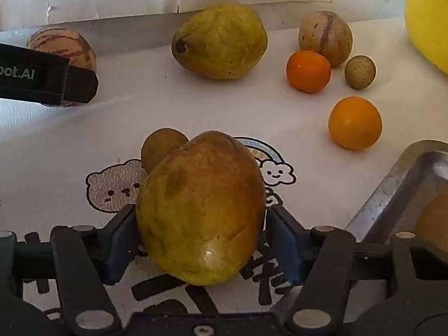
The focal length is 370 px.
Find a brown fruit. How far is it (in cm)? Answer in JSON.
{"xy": [324, 33], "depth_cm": 29.0}
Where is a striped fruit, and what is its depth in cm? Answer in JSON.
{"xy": [63, 42], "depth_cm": 21.5}
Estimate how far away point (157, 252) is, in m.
0.12
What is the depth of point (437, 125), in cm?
25.7
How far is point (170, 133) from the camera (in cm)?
19.2
